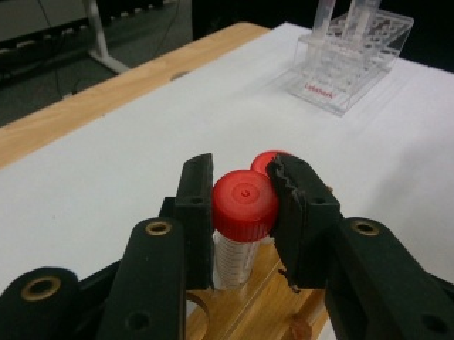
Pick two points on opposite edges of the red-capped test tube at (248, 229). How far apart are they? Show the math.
Actual size ≈ 1.4 cm
Edge pixels: (217, 229), (268, 229)
Size in pixels = 268 - 217 = 51 px
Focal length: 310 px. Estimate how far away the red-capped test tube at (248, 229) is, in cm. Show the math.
Depth = focal length × actual size / size in pixels = 310 × 1.4 / 51 = 8.5 cm
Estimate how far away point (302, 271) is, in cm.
7.7
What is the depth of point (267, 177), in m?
0.092
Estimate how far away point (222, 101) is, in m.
0.385
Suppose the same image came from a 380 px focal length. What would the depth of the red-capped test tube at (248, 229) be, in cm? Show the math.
Depth = focal length × actual size / size in pixels = 380 × 1.4 / 51 = 10.4 cm
